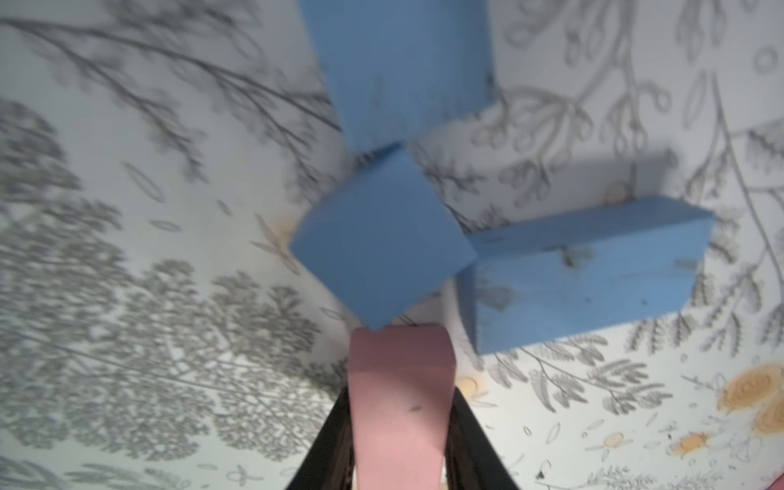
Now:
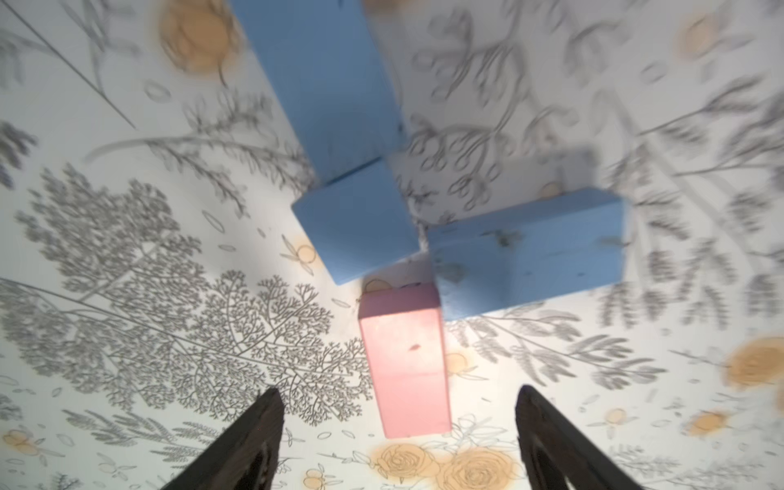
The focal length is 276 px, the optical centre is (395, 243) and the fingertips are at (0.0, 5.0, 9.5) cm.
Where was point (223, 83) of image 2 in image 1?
out of view
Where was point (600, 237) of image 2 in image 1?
[677, 260]
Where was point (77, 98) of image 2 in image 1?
out of view
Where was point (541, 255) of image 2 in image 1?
[608, 278]
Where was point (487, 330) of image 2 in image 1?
[508, 352]
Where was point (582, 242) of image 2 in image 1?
[655, 265]
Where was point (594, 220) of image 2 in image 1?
[675, 239]
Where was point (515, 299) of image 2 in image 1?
[564, 330]
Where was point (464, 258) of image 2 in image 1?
[517, 279]
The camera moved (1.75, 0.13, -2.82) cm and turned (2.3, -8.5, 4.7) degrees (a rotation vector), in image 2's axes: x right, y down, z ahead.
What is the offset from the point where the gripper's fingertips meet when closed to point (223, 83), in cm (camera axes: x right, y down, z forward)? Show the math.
Same point in image 1: out of view, so can't triangulate
Depth ≈ 8.2 cm
Right of the camera ≈ -5.2 cm
Down from the camera ≈ -4.5 cm
From the fingertips = (right, down, depth) - fingertips = (-5.2, -4.5, 8.2) - (0.0, 5.0, 9.5) = (-5.2, -9.5, -1.3) cm
Between the fingers? no
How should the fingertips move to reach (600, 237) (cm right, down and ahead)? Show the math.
Same point in image 1: (677, 260)
Lens distortion: small
Corrected for the turn = (677, 260) rotated by (-2.3, 8.5, -4.7) degrees = (778, 246)
Parallax in x = 778 - 600 = 178 px
Pixels from centre = 778 - 395 = 383 px
Depth = (focal length × move right - pixels from centre × move ahead) / parallax = (276 × 1.75 - 383 × (-2.82)) / 178 = (483 - (-1080.06)) / 178 = 1563.06 / 178 = 8.8 cm
Right of the camera = (x - centre x) × depth / focal length = (600 - 395) × 8.8 / 276 = 6.5 cm
Down from the camera = (y - centre y) × depth / focal length = (237 - 243) × 8.8 / 276 = -0.2 cm
From the fingertips = (right, down, depth) - fingertips = (6.5, -0.2, 8.8) - (0.0, 5.0, 9.5) = (6.5, -5.2, -0.7) cm
Between the fingers? no
